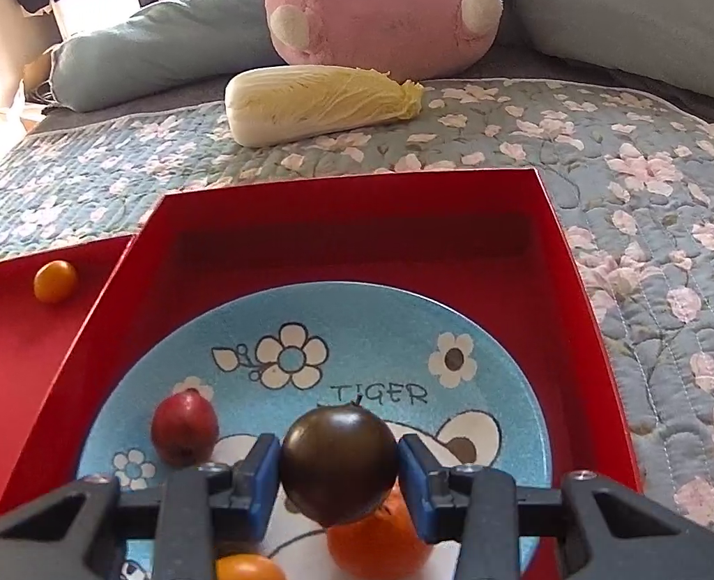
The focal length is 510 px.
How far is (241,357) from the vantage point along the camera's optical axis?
0.27m

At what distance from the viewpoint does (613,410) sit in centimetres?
16.5

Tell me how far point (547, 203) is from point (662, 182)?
192mm

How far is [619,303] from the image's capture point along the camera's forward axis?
284 millimetres

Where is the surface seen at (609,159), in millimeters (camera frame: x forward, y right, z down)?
(403, 219, -116)

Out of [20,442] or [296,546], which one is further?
[20,442]

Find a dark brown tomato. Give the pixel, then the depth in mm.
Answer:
[339, 465], 118 mm

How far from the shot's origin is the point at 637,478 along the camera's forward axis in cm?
13.9

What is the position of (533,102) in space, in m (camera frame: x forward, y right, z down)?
(0.521, 0.195, -0.208)

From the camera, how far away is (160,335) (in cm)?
30.0

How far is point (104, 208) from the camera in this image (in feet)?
1.58

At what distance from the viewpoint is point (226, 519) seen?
3.43 inches

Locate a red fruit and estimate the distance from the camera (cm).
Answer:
(184,427), 21.6 cm

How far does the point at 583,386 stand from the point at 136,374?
0.699 ft

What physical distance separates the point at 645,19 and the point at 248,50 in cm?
57.7

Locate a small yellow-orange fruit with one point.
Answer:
(250, 576)

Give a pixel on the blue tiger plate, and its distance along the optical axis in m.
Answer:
(480, 344), 0.236 m

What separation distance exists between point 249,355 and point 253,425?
0.04 m

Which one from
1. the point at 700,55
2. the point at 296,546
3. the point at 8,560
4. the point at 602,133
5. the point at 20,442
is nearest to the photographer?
the point at 8,560

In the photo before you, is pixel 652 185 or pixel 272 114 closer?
pixel 652 185

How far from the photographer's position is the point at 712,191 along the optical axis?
0.36 metres
